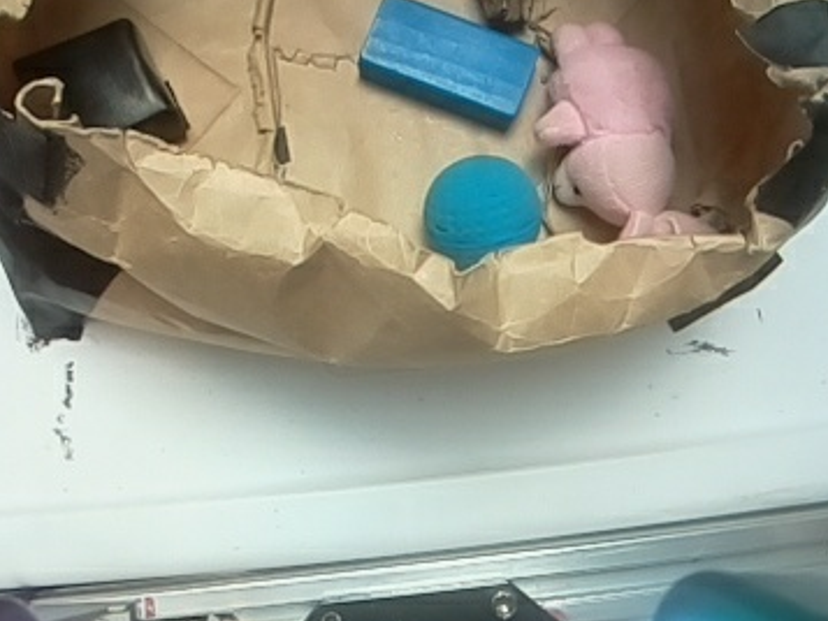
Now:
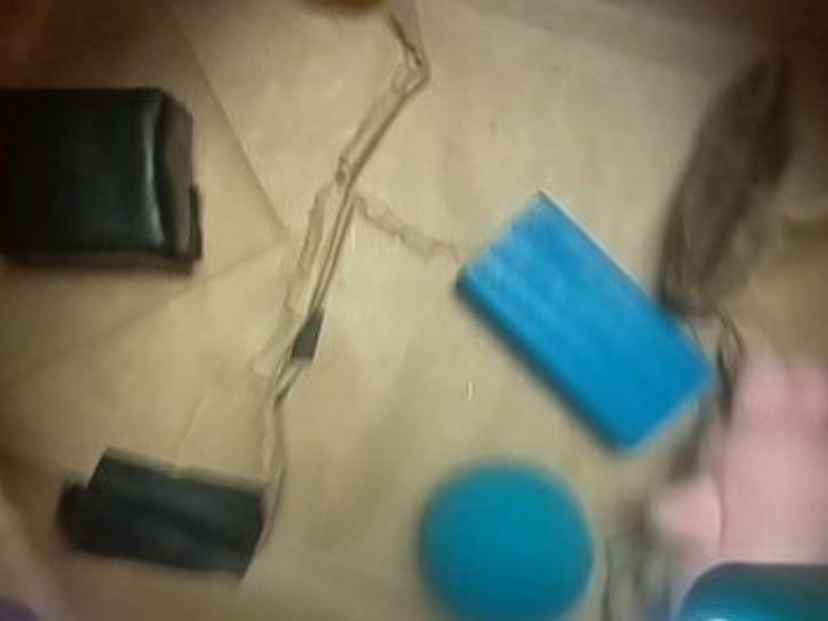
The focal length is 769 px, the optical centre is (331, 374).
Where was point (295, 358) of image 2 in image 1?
[279, 162]
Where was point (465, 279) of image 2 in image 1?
[364, 63]
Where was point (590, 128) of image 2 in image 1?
out of view
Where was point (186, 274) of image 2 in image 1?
[184, 140]
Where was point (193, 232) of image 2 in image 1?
[178, 109]
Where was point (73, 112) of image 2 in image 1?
[73, 52]
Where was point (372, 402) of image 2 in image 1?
[340, 168]
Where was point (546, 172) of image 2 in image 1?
out of view
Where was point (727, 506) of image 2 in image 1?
[579, 107]
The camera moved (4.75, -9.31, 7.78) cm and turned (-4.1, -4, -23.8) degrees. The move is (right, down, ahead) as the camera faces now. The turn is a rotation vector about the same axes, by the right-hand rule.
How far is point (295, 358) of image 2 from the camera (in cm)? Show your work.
Match in image 1: (279, 162)
Lens distortion: small
With the camera's turn undone = (279, 162) rotated by (4.1, 4, 23.8) degrees = (434, 111)
Parallax in y = 111 − 358 = -247 px
Pixels from centre = 111 − 374 = -263 px
Depth = (focal length × move down − pixels from centre × move ahead) ÷ parallax = (769 × (-9.31) − (-263) × 7.78) ÷ (-247) = (-7159.39 − (-2046.14)) ÷ (-247) = -5113.25 ÷ (-247) = 20.7 cm
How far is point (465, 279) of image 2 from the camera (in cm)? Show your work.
Match in image 1: (364, 63)
Lens distortion: small
With the camera's turn undone = (364, 63) rotated by (4.1, 4, 23.8) degrees = (558, 48)
Parallax in y = 48 − 279 = -231 px
Pixels from centre = 48 − 374 = -326 px
Depth = (focal length × move down − pixels from centre × move ahead) ÷ parallax = (769 × (-9.31) − (-326) × 7.78) ÷ (-231) = (-7159.39 − (-2536.28)) ÷ (-231) = -4623.11 ÷ (-231) = 20.0 cm
